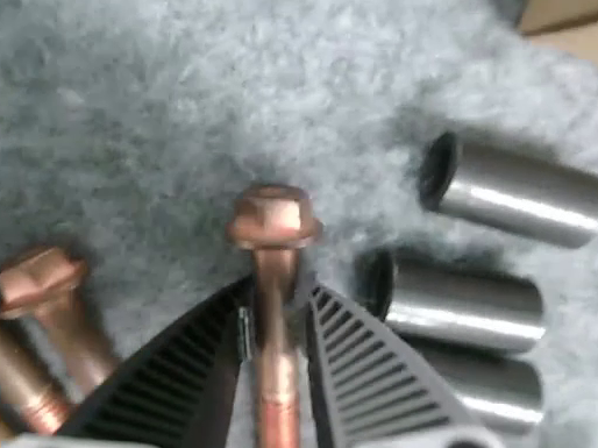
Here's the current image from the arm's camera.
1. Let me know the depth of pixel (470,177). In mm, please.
Somewhere near 107 millimeters.
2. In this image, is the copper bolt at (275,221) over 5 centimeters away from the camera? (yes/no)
yes
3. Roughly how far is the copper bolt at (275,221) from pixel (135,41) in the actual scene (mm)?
48 millimeters or so.
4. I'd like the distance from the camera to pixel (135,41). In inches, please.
The depth is 4.3 inches.
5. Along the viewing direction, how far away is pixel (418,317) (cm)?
Pixel (418,317) sits about 11.3 centimeters away.
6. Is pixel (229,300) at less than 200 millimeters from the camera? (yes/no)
yes
